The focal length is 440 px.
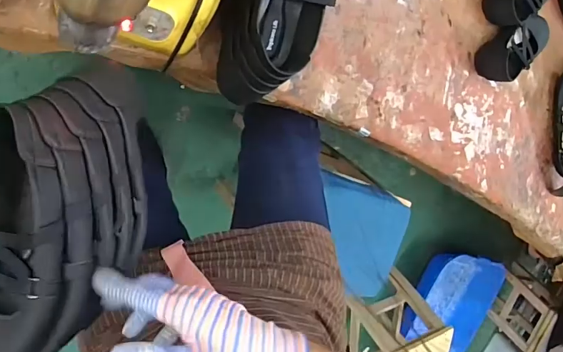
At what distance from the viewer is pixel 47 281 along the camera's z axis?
275 mm

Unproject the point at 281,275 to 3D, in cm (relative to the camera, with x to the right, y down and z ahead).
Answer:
(0.2, 11.7, 51.9)

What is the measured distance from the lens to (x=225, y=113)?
1309 mm

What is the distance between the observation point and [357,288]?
3.093 feet

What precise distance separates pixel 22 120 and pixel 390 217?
826mm

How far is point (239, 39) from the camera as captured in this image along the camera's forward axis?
49.9cm

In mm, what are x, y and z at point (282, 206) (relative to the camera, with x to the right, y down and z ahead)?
(2, 45, 657)

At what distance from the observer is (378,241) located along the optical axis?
0.946 metres

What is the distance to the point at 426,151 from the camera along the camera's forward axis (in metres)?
0.740

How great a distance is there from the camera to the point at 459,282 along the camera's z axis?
6.213ft

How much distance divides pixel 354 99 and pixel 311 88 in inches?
3.04

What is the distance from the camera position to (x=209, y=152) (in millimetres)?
1333

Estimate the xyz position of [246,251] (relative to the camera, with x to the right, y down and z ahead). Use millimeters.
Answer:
(-44, 96, 557)

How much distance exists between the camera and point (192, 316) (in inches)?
11.22
